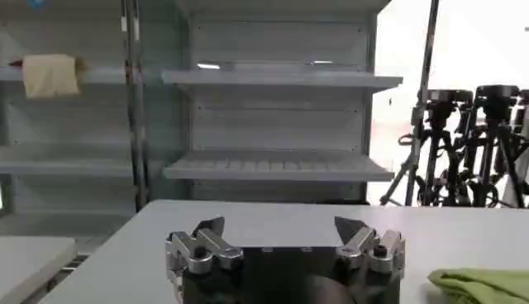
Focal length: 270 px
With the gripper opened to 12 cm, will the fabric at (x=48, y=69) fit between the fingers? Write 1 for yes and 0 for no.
0
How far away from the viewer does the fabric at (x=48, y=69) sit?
The z-distance from the camera to the fabric at (x=48, y=69) is 99.1 cm.
